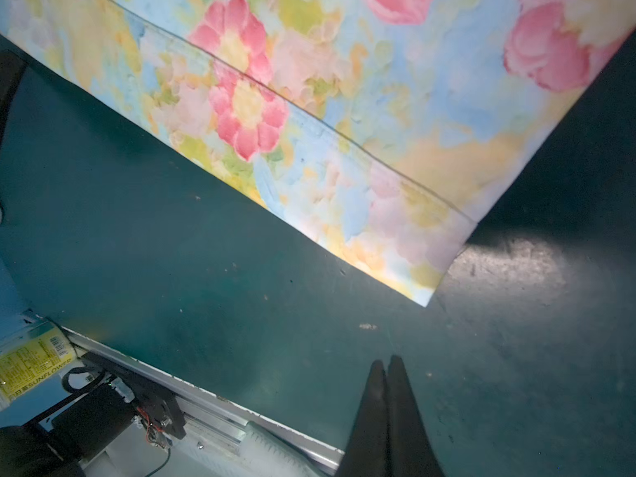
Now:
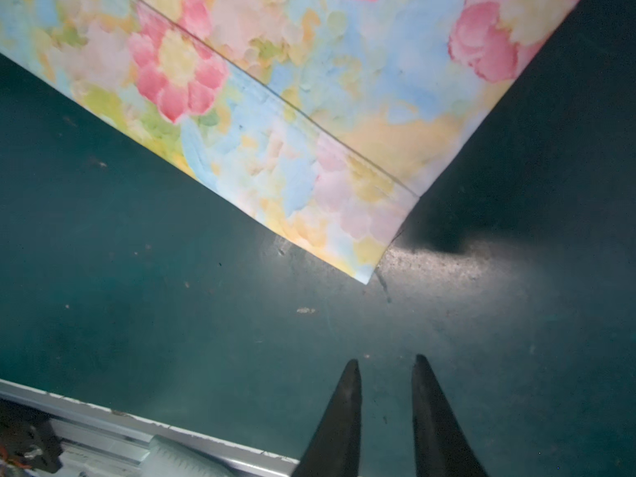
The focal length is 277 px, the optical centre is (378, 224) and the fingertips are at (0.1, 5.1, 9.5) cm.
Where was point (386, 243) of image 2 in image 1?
[443, 269]
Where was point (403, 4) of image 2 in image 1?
[451, 22]
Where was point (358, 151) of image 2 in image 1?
[411, 177]
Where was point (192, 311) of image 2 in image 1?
[271, 320]
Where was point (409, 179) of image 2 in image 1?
[466, 204]
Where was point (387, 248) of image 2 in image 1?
[445, 272]
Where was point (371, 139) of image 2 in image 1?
[423, 165]
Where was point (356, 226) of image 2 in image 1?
[412, 251]
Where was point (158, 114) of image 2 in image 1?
[234, 154]
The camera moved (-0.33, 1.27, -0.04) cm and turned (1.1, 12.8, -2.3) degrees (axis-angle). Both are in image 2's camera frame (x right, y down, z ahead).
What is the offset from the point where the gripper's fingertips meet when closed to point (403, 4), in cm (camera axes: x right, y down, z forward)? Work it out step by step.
Match in image 1: (451, 22)
Lens distortion: small
With the camera's turn undone = (451, 22) rotated by (-1.1, -12.8, 2.3) degrees = (394, 39)
Disparity in y = 39 - 4 = 35 px
Pixels from centre = 39 - 224 = -185 px
Depth = (focal length * move down - pixels from centre * move ahead) / disparity = (277 * 1.27 - (-185) * (-0.04)) / 35 = (351.79 - 7.4) / 35 = 344.39 / 35 = 9.8 cm
Right of the camera ≈ 0.9 cm
Down from the camera ≈ -7.3 cm
Offset = (right, down, depth) - fingertips = (0.9, -7.3, 9.8) - (0.1, 5.1, 9.5) = (0.8, -12.4, 0.3) cm
Is that point where the fingertips would close? no
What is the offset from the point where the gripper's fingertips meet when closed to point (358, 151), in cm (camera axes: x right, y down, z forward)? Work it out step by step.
Match in image 1: (411, 177)
Lens distortion: small
With the camera's turn undone = (411, 177) rotated by (-1.1, -12.8, 2.3) degrees = (351, 183)
Disparity in y = 183 - 151 = 32 px
Pixels from centre = 183 - 224 = -41 px
Depth = (focal length * move down - pixels from centre * move ahead) / disparity = (277 * 1.27 - (-41) * (-0.04)) / 32 = (351.79 - 1.64) / 32 = 350.15 / 32 = 10.9 cm
Right of the camera ≈ -0.8 cm
Down from the camera ≈ -2.7 cm
Offset = (right, down, depth) - fingertips = (-0.8, -2.7, 10.9) - (0.1, 5.1, 9.5) = (-0.9, -7.8, 1.4) cm
Is that point where the fingertips would close? no
